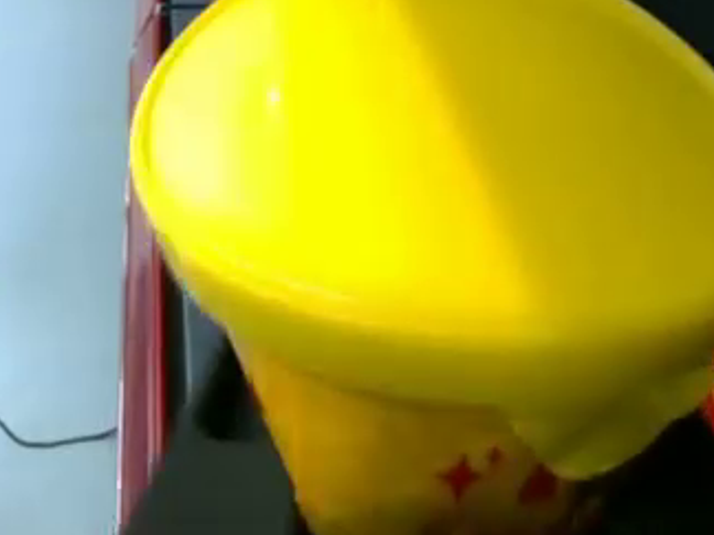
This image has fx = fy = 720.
- Depth ordering question: the spot at (58, 386) in front of the spot at (20, 95) relative to the camera? Yes or no?
= Yes
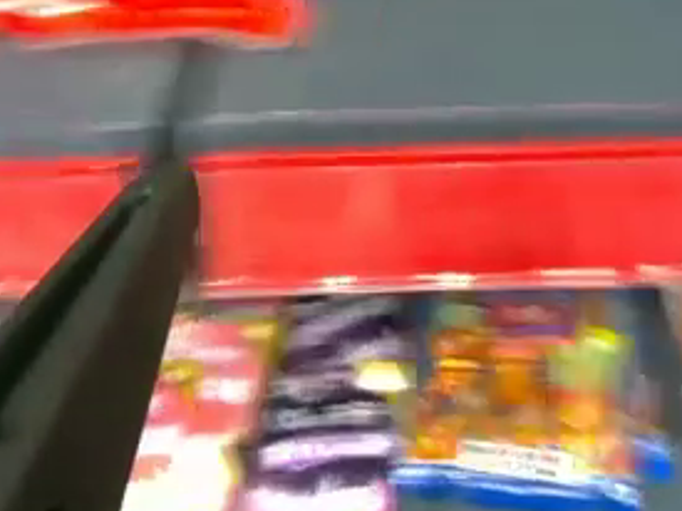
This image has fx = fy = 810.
- Depth ordering question: the spot at (405, 234) in front of the spot at (675, 410) relative to the camera? Yes or no?
= Yes
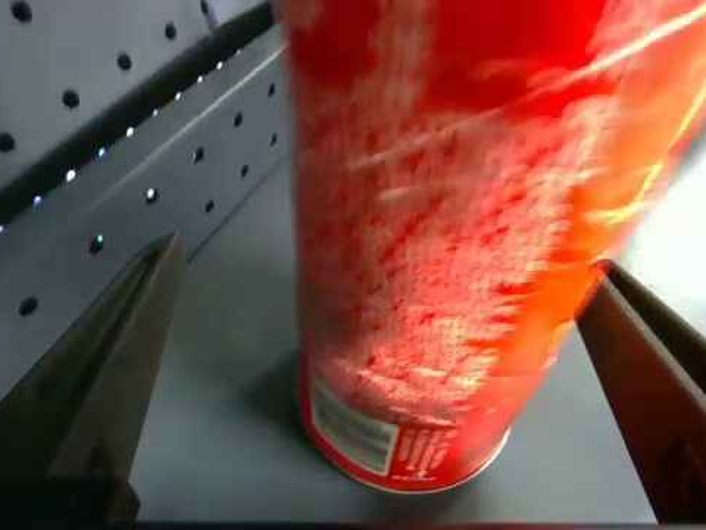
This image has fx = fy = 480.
- Depth ordering question: the spot at (421, 412) in front of the spot at (259, 349) relative to the camera? Yes or no?
= Yes
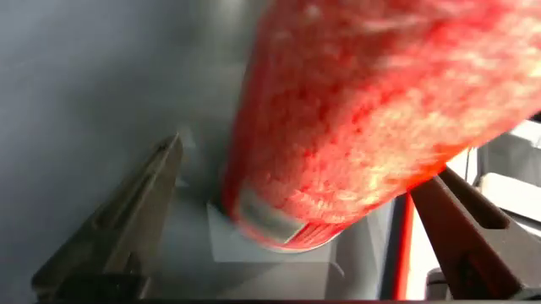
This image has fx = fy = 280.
- Depth ordering question: the spot at (444, 187) in front of the spot at (210, 188) relative to the camera? Yes or no?
= Yes
